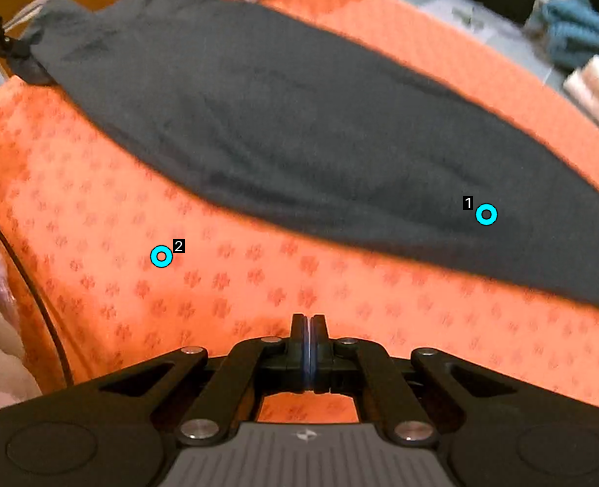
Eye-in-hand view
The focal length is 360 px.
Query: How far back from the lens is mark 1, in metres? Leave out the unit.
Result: 0.250
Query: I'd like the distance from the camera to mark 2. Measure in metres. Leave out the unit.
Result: 0.229
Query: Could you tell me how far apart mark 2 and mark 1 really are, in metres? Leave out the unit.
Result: 0.237
